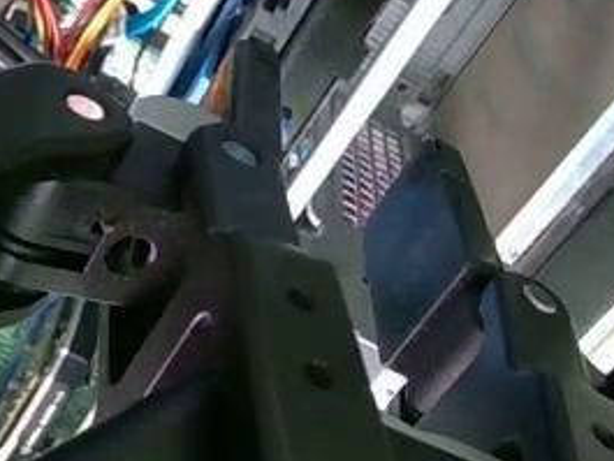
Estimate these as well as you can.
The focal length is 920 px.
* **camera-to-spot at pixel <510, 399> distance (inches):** 4
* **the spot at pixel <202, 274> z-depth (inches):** 4
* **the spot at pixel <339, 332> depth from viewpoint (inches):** 3
